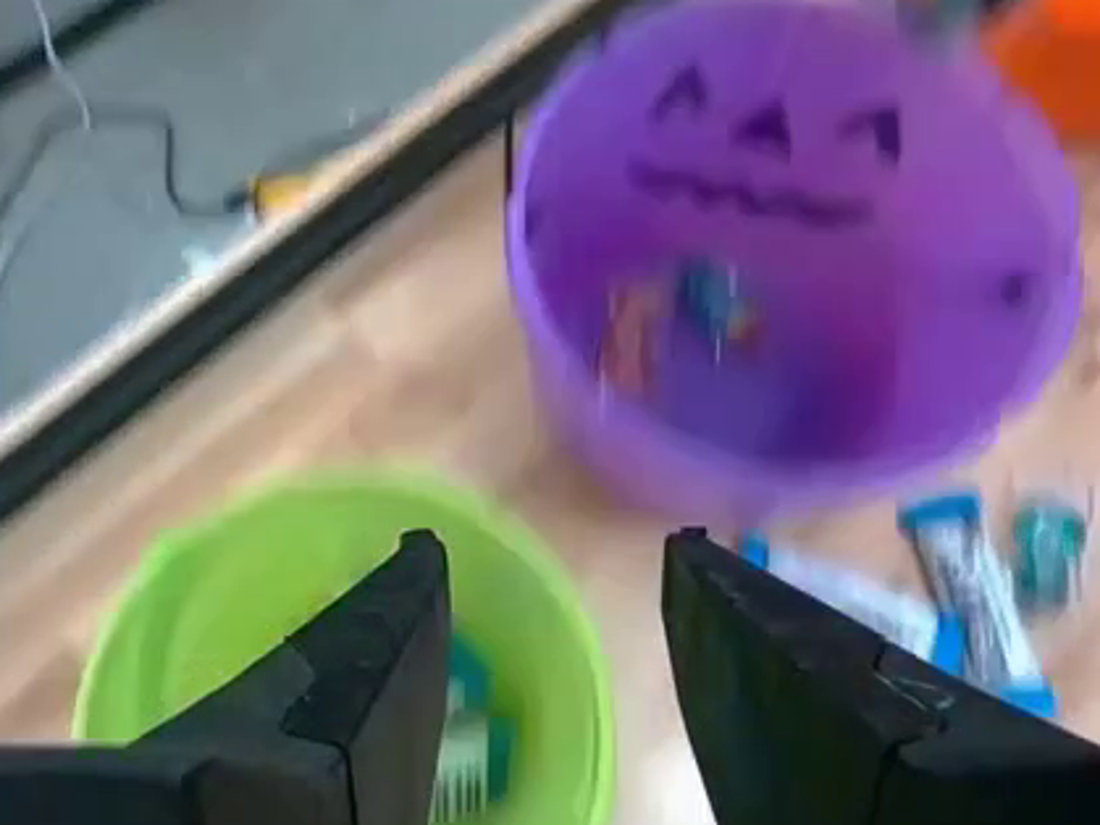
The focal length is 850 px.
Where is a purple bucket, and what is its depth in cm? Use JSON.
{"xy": [765, 137], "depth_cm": 34.5}
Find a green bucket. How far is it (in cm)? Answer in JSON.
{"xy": [240, 579], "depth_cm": 27.7}
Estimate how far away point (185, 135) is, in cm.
143.0
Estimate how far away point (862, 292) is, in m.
0.36
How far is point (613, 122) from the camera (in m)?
0.32
